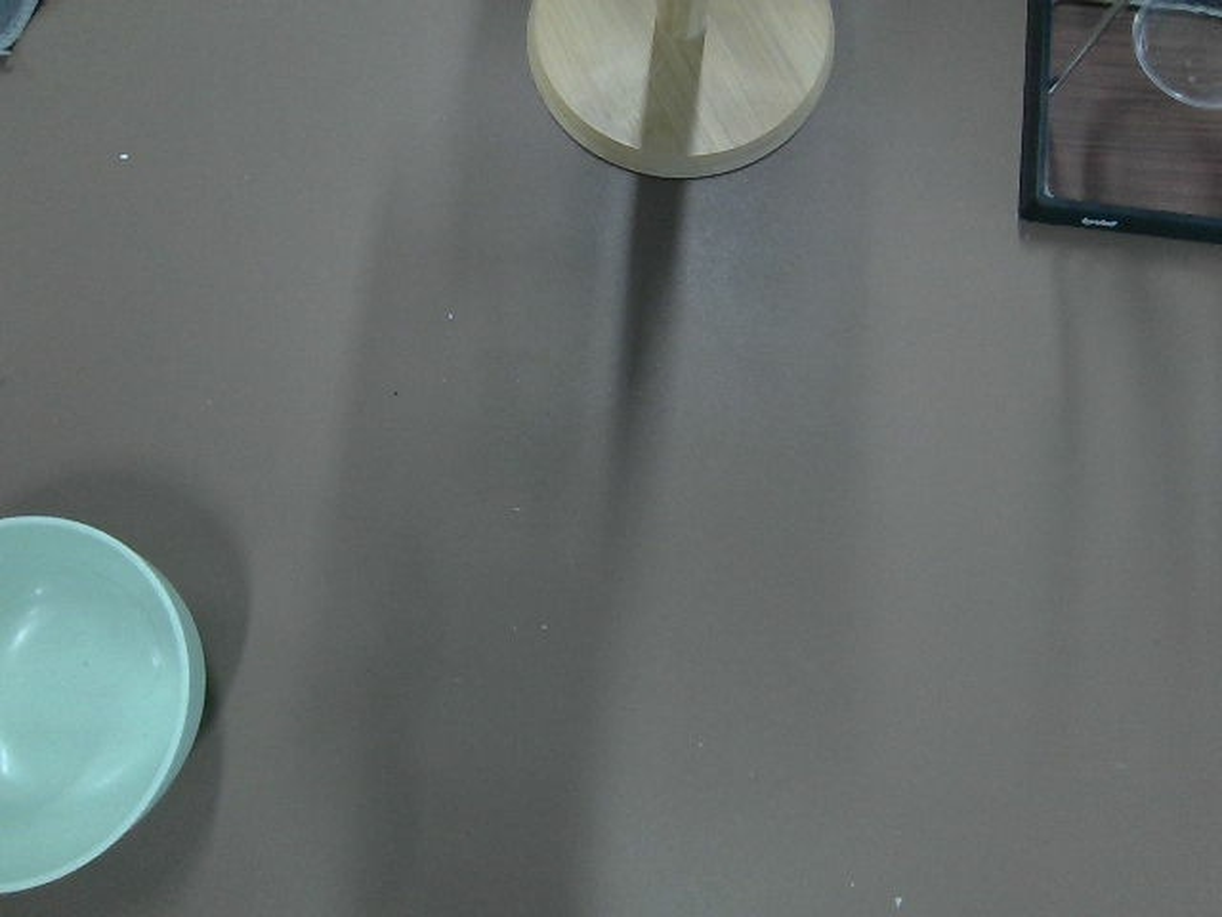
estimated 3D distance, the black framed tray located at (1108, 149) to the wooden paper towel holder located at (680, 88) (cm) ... 20.5
